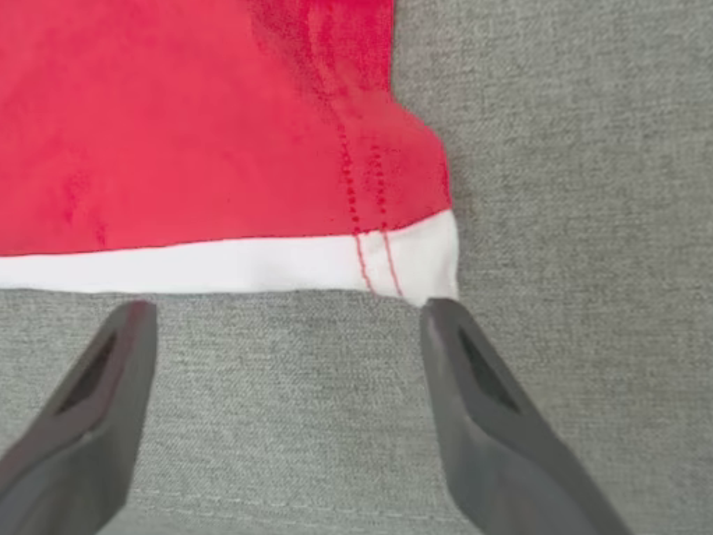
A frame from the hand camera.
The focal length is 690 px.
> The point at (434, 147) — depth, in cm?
Somewhere near 12.8 cm.
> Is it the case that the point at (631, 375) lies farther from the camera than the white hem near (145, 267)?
No.
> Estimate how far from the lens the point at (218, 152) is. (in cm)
Approximately 14.6 cm.
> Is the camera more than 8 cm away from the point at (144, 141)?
Yes.
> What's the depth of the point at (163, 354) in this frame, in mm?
Roughly 170 mm.
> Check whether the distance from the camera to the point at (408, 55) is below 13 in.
Yes.
